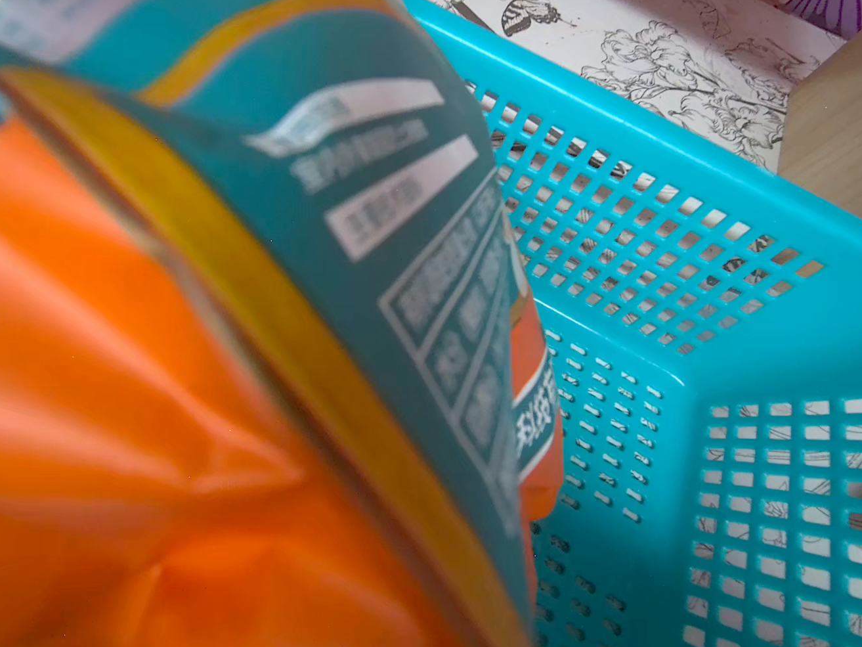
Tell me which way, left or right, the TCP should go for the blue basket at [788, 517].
Right.
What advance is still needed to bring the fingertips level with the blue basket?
57 millimetres more.
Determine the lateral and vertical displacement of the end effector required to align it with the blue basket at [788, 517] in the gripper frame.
Shift 162 millimetres right and 77 millimetres down.
